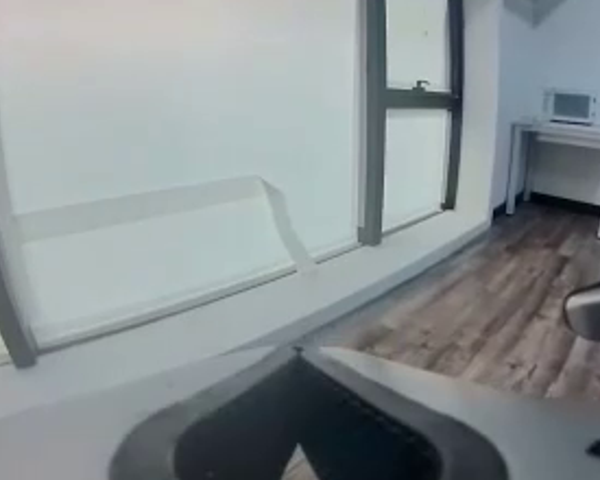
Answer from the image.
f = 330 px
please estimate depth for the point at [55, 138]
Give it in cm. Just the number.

84.8

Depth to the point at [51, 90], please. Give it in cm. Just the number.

78.9

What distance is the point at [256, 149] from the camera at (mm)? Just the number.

1291

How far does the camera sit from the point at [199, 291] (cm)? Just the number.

132.7

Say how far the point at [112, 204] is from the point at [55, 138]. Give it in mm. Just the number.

287

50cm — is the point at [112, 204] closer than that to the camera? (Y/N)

N

